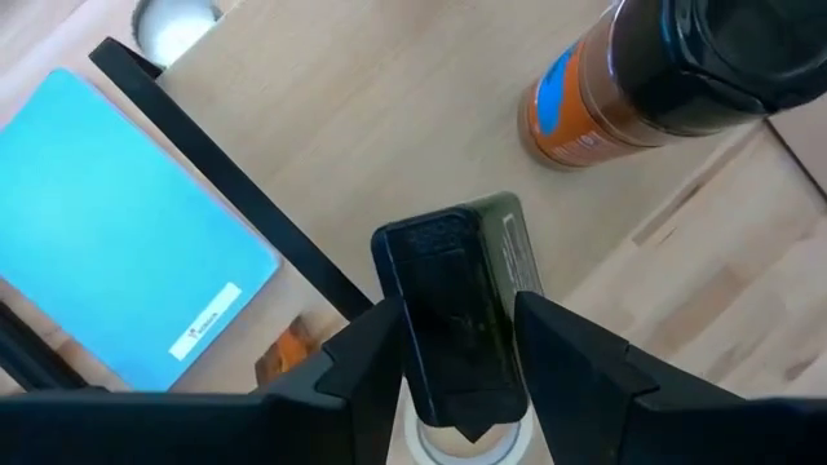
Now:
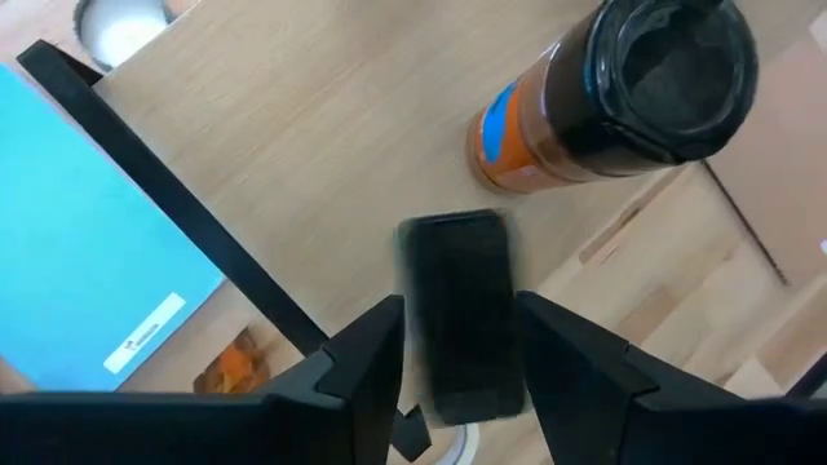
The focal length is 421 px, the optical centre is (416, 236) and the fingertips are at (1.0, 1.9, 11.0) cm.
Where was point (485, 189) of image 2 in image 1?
[539, 165]
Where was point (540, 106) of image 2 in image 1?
[607, 64]
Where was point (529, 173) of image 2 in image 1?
[590, 142]
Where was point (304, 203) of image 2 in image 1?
[356, 186]
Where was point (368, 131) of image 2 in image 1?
[416, 111]
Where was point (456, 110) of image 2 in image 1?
[506, 85]
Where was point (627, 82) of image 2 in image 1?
[711, 25]
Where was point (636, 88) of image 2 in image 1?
[721, 31]
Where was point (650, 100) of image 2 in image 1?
[738, 43]
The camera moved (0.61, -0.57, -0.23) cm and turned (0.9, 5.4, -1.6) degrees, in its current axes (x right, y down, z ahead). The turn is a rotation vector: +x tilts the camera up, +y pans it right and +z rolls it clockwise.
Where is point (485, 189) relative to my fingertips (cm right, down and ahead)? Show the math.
Same point in image 1: (539, 165)
Lens distortion: small
Corrected for the turn = (539, 165) rotated by (-0.9, -5.4, 1.6) degrees = (499, 176)
Shift in x = 499 − 485 = 14 px
Pixels from centre = 499 − 416 = 83 px
Depth = (focal length × move right − pixels from centre × move ahead) / shift = (421 × 0.61 − 83 × (-0.23)) / 14 = (256.81 − (-19.09)) / 14 = 275.9 / 14 = 19.7 cm
Right of the camera = (x − centre x) × depth / focal length = (485 − 416) × 19.7 / 421 = 3.2 cm
Down from the camera = (y − centre y) × depth / focal length = (189 − 236) × 19.7 / 421 = -2.2 cm
Offset = (right, down, depth) − fingertips = (3.2, -2.2, 19.7) − (1.0, 1.9, 11.0) = (2.2, -4.1, 8.7) cm
Between the fingers? no
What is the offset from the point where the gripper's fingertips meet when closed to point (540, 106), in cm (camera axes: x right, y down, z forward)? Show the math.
Same point in image 1: (607, 64)
Lens distortion: small
Corrected for the turn = (607, 64) rotated by (-0.9, -5.4, 1.6) degrees = (564, 83)
Shift in x = 564 − 540 = 24 px
Pixels from centre = 564 − 416 = 148 px
Depth = (focal length × move right − pixels from centre × move ahead) / shift = (421 × 0.61 − 148 × (-0.23)) / 24 = (256.81 − (-34.04)) / 24 = 290.85 / 24 = 12.1 cm
Right of the camera = (x − centre x) × depth / focal length = (540 − 416) × 12.1 / 421 = 3.6 cm
Down from the camera = (y − centre y) × depth / focal length = (106 − 236) × 12.1 / 421 = -3.7 cm
Offset = (right, down, depth) − fingertips = (3.6, -3.7, 12.1) − (1.0, 1.9, 11.0) = (2.6, -5.6, 1.1) cm
Between the fingers? no
